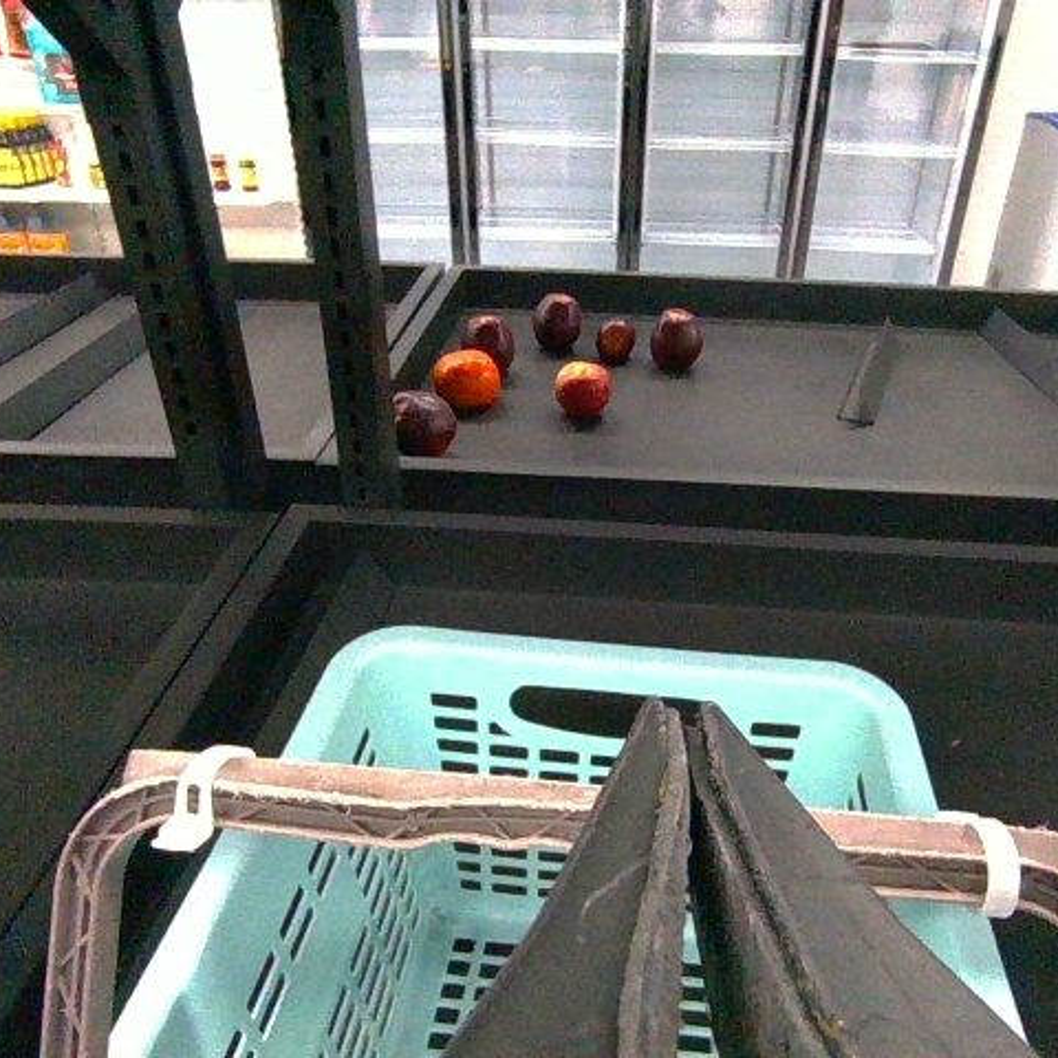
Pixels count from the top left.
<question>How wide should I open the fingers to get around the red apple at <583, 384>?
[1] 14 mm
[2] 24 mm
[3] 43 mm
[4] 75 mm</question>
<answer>4</answer>
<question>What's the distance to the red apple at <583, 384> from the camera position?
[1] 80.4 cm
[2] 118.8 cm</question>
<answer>2</answer>
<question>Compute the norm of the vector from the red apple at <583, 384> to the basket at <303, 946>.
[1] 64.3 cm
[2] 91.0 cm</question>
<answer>2</answer>
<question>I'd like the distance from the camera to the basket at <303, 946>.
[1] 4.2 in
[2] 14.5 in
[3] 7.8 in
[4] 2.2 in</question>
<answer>2</answer>
